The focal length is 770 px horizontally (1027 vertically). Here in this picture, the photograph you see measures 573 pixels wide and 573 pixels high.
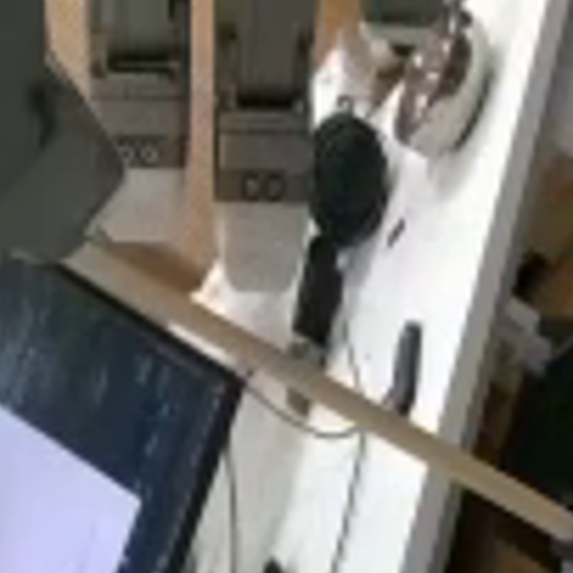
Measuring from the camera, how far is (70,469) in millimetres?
863

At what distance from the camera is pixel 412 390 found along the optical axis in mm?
622

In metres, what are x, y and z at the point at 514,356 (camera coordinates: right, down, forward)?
(0.299, 0.067, 1.058)

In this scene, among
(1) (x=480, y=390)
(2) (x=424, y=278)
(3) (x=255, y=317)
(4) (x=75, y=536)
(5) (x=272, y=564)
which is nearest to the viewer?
(1) (x=480, y=390)

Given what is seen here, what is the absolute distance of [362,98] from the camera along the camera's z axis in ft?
3.531

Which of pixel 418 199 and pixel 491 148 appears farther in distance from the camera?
pixel 418 199

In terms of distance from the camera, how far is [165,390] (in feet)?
2.867

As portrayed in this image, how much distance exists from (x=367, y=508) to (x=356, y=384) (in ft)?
0.492

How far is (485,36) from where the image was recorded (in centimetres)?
70.2

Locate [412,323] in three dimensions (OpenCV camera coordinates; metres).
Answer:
(0.105, 0.021, 0.661)

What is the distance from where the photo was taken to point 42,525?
2.814 ft

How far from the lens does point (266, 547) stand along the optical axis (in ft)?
2.929

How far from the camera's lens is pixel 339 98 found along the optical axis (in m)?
1.038

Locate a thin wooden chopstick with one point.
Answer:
(339, 401)

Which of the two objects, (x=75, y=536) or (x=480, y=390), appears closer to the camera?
(x=480, y=390)

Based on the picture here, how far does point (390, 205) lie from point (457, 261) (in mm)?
265

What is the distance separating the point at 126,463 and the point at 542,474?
49.6 cm

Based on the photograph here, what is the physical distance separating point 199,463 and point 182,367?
8.0cm
